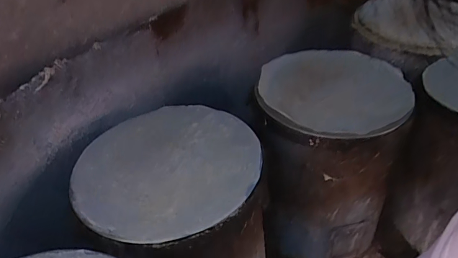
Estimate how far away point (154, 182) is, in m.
0.738
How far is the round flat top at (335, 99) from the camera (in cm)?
95.2
